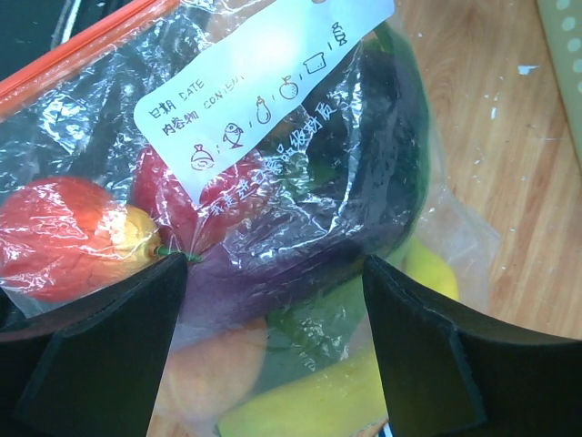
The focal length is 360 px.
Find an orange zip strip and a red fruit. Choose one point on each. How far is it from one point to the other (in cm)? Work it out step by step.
Orange zip strip: at (64, 61), depth: about 15.8 cm
Red fruit: at (191, 227), depth: about 15.4 cm
Gap in the image plane: about 9.5 cm
Depth gap = 15.8 - 15.4 = 0.4 cm
Total distance = sqrt(gap in the image plane^2 + depth gap^2) = sqrt(9.5^2 + 0.4^2) = 9.5 cm
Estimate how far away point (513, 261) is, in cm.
26.6
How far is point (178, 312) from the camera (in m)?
0.15
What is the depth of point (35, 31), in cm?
21.2
